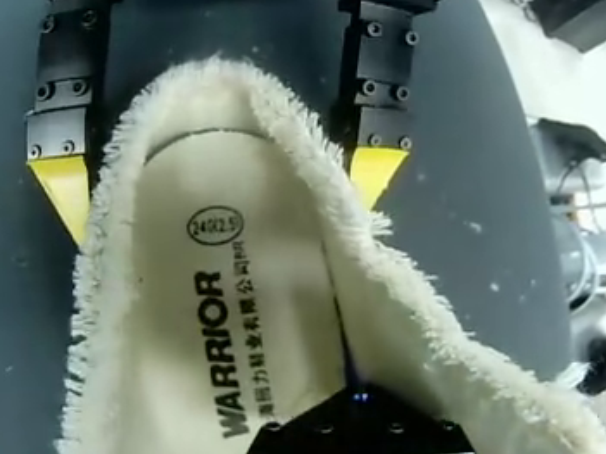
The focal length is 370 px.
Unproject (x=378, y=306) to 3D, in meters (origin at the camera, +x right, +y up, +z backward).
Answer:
(0.017, -0.018, -0.082)

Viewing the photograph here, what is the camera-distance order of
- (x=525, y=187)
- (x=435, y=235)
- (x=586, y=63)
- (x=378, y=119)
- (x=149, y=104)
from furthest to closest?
1. (x=586, y=63)
2. (x=525, y=187)
3. (x=435, y=235)
4. (x=378, y=119)
5. (x=149, y=104)

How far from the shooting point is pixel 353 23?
0.110 metres

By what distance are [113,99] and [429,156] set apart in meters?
0.144

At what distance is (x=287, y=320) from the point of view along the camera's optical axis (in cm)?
10.8

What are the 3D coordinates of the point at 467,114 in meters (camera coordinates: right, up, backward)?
(0.088, 0.064, -0.181)

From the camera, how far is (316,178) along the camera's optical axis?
3.78 inches

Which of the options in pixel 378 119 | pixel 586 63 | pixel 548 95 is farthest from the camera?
pixel 586 63

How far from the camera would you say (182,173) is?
0.110 m

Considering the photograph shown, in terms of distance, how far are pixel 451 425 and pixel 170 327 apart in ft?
0.267

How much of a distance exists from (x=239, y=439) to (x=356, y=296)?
0.188ft

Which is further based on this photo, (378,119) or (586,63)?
(586,63)

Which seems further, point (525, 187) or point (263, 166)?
point (525, 187)

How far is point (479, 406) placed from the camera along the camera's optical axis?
61mm

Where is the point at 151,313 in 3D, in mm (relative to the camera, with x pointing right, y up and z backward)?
(-46, -24, -101)

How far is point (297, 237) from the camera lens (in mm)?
110

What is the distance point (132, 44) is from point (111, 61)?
0.040 feet

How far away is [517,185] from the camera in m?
0.183

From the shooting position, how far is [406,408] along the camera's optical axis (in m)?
0.082

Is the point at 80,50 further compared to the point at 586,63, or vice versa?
the point at 586,63

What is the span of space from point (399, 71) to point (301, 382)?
0.347 feet

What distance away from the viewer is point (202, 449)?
9.1 cm

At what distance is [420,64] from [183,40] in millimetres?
122
